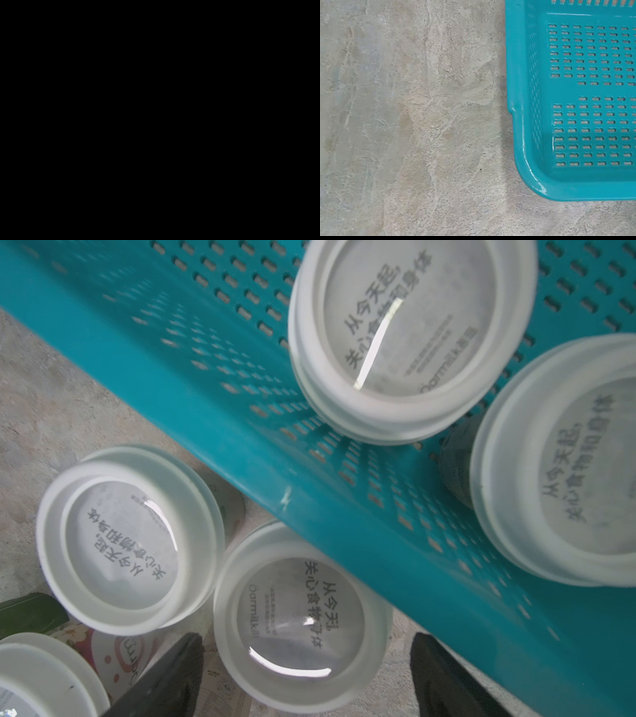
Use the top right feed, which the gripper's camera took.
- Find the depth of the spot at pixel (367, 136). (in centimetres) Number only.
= 33.1
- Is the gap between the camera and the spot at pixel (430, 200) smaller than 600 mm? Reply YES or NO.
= YES
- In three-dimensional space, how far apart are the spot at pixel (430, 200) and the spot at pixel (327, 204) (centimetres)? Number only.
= 9.2
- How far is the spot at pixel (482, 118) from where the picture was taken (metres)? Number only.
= 0.326
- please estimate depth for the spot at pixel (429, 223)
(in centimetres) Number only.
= 29.4
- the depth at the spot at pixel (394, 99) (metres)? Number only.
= 0.343
